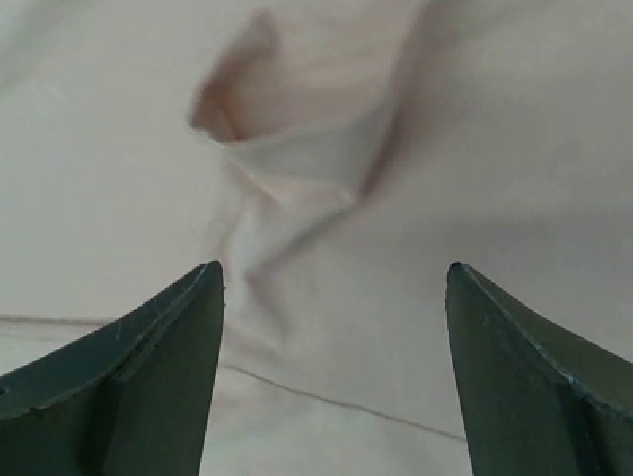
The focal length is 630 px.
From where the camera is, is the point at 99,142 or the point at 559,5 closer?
the point at 559,5

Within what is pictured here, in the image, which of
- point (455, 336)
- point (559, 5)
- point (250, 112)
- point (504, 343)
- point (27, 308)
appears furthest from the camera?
point (27, 308)

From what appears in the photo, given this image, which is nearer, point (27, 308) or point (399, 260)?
point (399, 260)

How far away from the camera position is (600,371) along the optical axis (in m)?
0.08

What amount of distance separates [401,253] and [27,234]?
0.16 metres

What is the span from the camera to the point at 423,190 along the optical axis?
0.20 m

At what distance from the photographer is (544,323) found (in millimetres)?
105

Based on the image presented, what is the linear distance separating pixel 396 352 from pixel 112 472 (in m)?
0.15

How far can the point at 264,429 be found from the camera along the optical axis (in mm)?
250

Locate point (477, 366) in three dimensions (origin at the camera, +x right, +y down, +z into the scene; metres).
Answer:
(0.030, 0.024, 0.118)

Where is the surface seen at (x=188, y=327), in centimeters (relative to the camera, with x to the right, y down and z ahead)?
(-2.3, 1.6, 11.7)

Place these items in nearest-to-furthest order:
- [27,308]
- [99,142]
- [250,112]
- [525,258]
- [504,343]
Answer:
[504,343]
[525,258]
[250,112]
[99,142]
[27,308]

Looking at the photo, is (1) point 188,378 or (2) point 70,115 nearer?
(1) point 188,378

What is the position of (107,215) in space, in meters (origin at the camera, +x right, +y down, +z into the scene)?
(-0.084, -0.009, 0.253)

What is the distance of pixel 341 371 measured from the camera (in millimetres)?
231

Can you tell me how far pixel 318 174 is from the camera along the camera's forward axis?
215mm

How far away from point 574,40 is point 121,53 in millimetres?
159

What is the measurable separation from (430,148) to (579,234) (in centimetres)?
5.3

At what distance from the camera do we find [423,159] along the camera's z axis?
0.661 ft

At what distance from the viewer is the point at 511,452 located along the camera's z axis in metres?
0.10

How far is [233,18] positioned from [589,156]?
0.413ft

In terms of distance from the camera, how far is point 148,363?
9.3 cm

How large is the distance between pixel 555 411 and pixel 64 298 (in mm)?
239
